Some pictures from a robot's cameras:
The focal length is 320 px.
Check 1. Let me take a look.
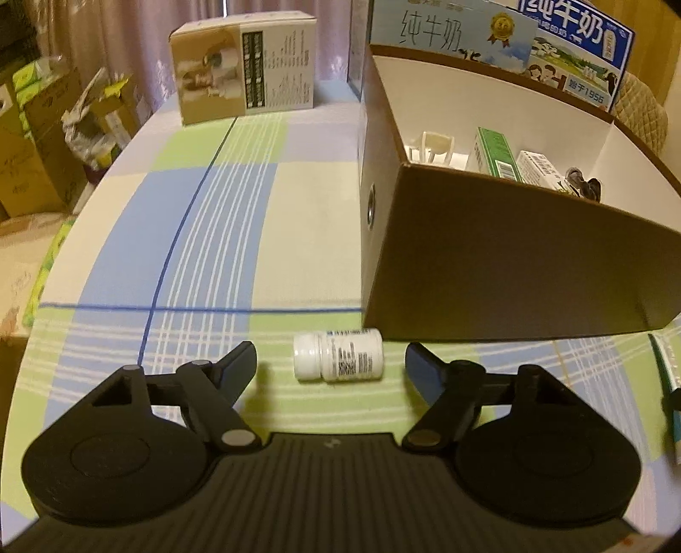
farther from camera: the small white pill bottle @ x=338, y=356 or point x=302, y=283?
point x=302, y=283
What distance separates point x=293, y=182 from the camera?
28.8 centimeters
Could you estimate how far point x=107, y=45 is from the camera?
85.9 centimeters
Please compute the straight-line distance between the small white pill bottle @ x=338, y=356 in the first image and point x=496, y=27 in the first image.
48.8 centimeters
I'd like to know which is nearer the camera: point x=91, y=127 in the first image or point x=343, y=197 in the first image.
point x=343, y=197 in the first image
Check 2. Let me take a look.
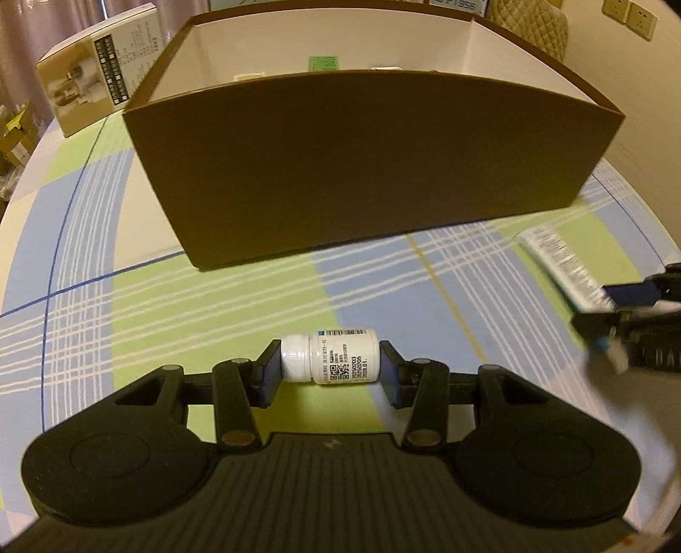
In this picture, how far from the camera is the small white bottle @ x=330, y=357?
13.9 centimeters
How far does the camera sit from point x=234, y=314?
18.6 centimeters
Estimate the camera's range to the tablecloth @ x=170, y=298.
18.9 centimeters
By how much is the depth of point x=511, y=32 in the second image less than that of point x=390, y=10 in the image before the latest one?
6.1 centimeters
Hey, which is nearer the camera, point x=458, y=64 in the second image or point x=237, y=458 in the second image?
point x=237, y=458 in the second image
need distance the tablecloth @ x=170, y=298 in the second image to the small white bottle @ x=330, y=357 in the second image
11.8 centimeters
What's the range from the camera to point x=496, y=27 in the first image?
31.3 centimeters
